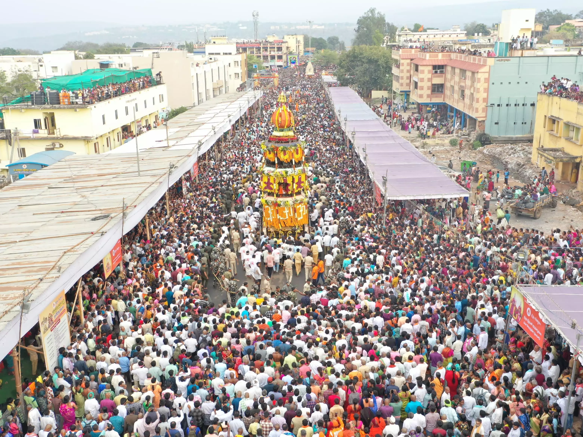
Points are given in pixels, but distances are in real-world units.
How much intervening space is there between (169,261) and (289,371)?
22.4 feet

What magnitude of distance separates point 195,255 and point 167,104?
1356 inches

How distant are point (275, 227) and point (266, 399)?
405 inches

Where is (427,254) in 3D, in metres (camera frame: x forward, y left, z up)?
(15.87, -3.72, -0.98)

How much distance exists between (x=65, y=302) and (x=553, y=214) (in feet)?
64.1

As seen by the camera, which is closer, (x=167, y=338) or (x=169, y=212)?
(x=167, y=338)

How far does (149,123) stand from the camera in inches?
1732

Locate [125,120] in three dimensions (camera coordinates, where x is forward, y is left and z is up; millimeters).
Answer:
(38095, 10791, 6367)

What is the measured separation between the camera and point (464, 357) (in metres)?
10.8

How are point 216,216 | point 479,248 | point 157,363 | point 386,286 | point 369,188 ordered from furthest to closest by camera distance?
point 369,188 > point 216,216 > point 479,248 > point 386,286 > point 157,363

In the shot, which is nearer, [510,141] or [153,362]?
[153,362]

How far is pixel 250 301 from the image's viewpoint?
1331cm

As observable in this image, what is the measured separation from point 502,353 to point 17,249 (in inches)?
396

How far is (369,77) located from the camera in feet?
218

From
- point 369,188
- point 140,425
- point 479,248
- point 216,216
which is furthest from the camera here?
point 369,188

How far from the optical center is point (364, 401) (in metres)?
9.34

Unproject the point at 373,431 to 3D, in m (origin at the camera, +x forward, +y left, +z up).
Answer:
(8.89, -1.26, -3.26)

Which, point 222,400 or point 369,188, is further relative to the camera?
point 369,188

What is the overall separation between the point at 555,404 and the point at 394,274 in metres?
5.47

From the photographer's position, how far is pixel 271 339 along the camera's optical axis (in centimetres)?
1132

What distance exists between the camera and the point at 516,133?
39.5 m

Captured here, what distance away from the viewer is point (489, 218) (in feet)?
65.0

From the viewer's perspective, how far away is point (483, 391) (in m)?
9.49
